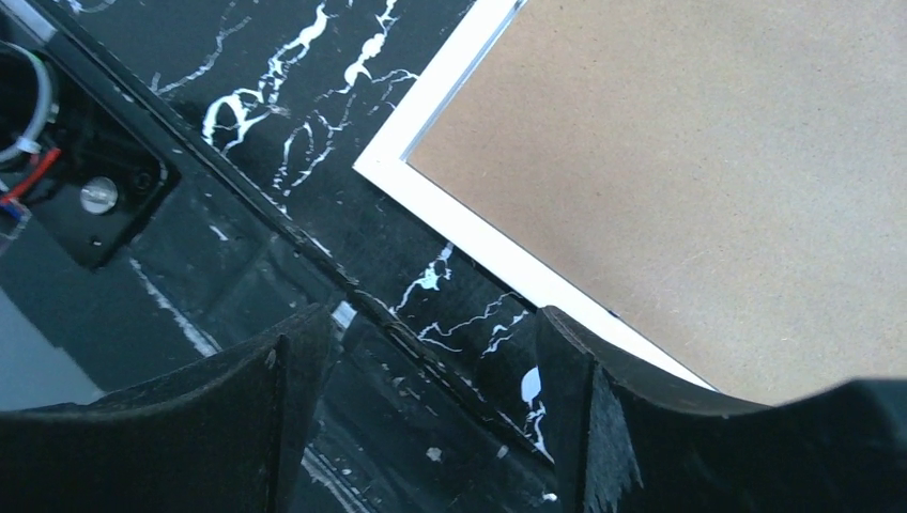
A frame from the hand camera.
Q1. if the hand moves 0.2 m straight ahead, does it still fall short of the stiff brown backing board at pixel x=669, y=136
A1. no

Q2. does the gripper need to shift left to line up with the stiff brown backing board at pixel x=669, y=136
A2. no

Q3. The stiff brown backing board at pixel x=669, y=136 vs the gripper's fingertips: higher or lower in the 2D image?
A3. higher

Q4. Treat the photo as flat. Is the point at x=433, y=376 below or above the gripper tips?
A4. below

